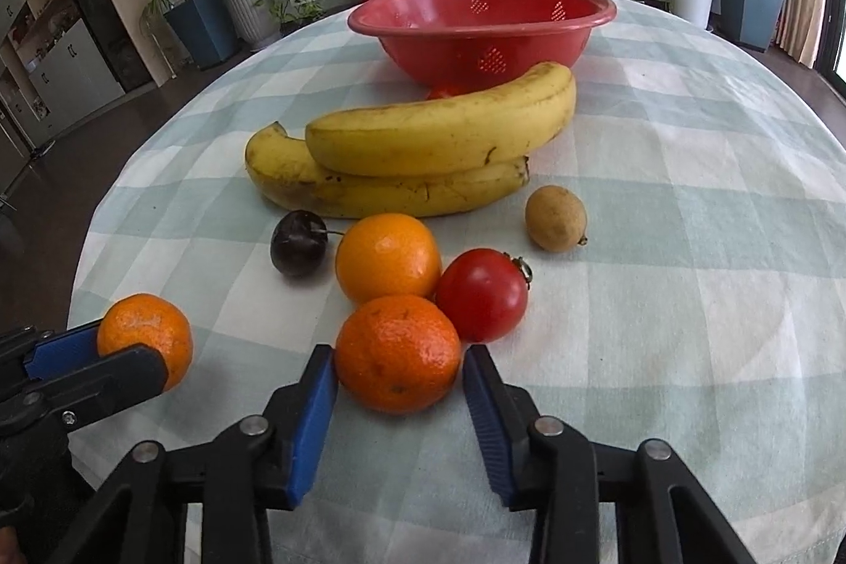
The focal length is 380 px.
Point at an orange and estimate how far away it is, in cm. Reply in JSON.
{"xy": [396, 358], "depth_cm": 10.0}
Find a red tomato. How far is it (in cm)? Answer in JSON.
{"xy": [481, 292], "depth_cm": 11.5}
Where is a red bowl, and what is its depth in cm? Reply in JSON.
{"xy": [464, 33], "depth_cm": 16.4}
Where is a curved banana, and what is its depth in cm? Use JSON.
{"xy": [282, 169], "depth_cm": 17.5}
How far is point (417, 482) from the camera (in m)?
0.104
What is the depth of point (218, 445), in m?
0.067
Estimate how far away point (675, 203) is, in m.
0.144
